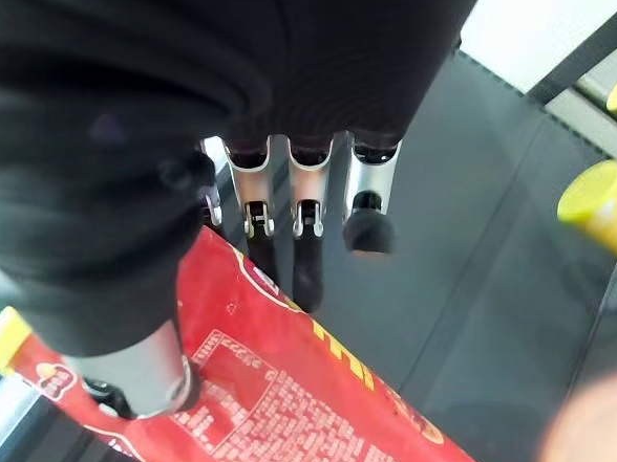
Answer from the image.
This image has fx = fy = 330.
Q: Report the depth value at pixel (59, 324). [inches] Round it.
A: Roughly 2 in from the viewpoint.
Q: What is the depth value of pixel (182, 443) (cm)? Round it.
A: I'd say 10 cm.
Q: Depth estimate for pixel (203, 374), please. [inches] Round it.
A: I'd say 4 in.
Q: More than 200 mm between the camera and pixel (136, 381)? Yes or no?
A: no
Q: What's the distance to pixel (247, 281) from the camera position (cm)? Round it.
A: I'd estimate 12 cm.
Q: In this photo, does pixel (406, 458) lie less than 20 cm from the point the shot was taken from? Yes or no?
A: yes
